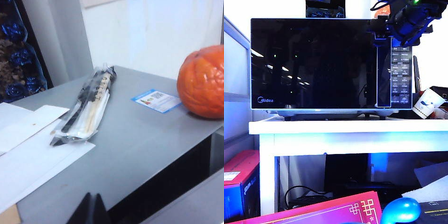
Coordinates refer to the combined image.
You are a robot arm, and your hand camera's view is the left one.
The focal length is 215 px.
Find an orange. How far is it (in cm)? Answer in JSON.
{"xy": [217, 81], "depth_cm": 19.8}
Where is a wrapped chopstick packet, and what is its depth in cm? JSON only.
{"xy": [86, 107], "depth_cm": 28.4}
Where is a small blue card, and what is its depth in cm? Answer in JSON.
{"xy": [156, 100], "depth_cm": 29.4}
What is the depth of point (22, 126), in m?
0.28
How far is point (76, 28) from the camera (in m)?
0.56
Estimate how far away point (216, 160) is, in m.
0.24
